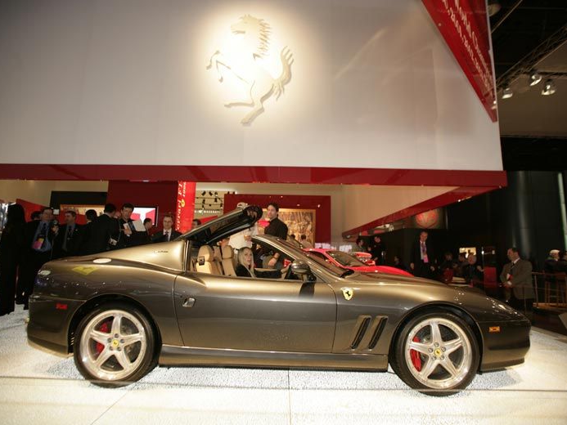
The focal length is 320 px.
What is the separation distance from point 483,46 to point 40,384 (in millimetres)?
6451

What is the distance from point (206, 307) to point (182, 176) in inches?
120

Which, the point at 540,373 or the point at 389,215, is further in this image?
the point at 389,215

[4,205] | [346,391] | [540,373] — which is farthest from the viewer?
[4,205]

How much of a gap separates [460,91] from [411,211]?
3109mm

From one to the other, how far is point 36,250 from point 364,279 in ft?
15.5

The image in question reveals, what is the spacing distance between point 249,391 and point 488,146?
490 centimetres

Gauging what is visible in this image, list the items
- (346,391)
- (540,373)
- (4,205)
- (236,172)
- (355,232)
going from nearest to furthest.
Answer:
(346,391) → (540,373) → (236,172) → (4,205) → (355,232)

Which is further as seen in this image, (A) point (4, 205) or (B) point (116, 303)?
(A) point (4, 205)

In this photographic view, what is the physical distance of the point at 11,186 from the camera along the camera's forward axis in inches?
318

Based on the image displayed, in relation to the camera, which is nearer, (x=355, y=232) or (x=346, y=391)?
(x=346, y=391)

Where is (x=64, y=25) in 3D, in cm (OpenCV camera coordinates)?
(-365, -311, 521)

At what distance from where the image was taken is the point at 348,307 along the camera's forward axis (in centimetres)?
212

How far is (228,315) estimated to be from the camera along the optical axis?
2.10 metres

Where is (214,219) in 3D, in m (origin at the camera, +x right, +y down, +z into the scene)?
(-0.57, 0.06, 2.63)

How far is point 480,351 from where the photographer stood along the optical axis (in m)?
2.17

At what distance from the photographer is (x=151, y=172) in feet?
15.5

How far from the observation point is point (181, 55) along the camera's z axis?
5.09 metres

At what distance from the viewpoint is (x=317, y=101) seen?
196 inches

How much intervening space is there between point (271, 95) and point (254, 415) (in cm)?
439

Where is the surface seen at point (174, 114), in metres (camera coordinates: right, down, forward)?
(-1.69, -1.51, 4.89)

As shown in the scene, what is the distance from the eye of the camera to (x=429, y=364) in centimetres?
215

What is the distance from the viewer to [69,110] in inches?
193
